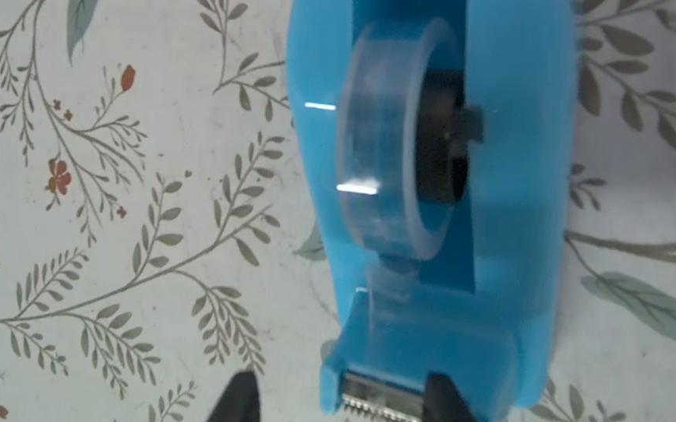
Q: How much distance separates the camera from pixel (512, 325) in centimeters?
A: 11.5
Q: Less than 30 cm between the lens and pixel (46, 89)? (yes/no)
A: yes
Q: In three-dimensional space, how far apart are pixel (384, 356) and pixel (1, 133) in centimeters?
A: 18.3
